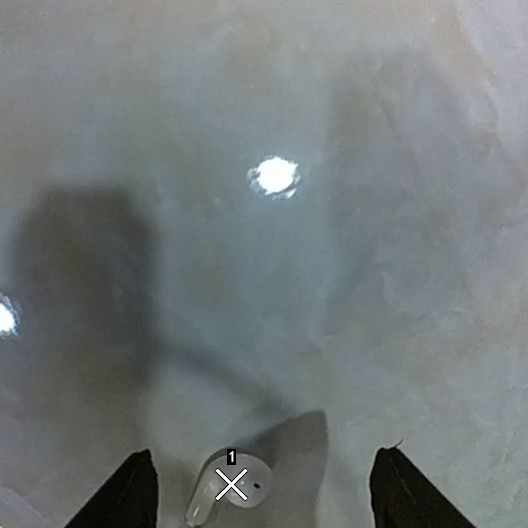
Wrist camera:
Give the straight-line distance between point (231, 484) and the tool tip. around 3.4cm
